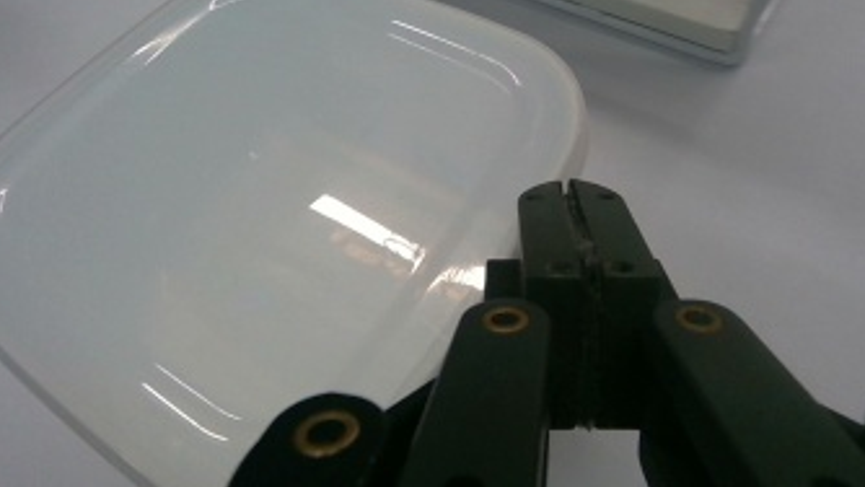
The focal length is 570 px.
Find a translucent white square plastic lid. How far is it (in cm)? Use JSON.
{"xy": [242, 203], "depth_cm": 19.5}
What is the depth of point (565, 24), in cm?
22.6
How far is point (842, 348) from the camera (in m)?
0.15
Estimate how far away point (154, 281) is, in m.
0.18
